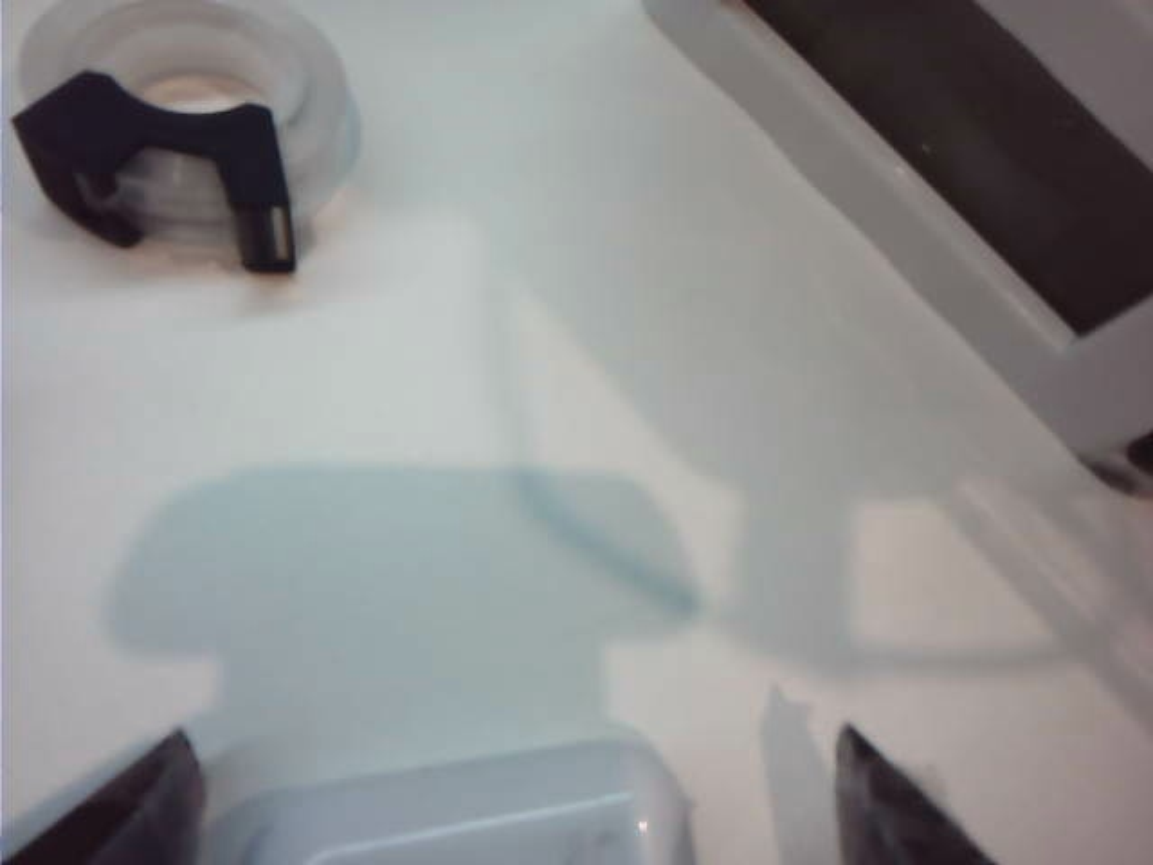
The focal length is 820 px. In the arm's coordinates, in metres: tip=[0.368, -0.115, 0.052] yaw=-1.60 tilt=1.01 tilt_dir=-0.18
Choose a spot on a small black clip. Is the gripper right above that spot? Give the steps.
Small black clip: at (90, 125)
Where the gripper would land: (490, 776)
Offset right in the picture ≈ -0.066 m
Offset up in the picture ≈ 0.083 m
Picture right, in the arm's axes = (cos(yaw), sin(yaw)) = (cos(-1.60), sin(-1.60)) = (-0.029, -1.000)
Picture up, in the arm's axes = (-sin(yaw), cos(yaw)) = (1.000, -0.029)
Move = offset right · picture right + offset up · picture up = -0.066 · (-0.029, -1.000) + 0.083 · (1.000, -0.029) = (0.085, 0.064) m
New position = tip + move = (0.368, -0.115) + (0.085, 0.064) = (0.453, -0.051) m
Length of the move = √(0.085² + 0.064²) = 0.106 m
Lined up (within 0.02 m)? 0.106 ≥ 0.02, so no
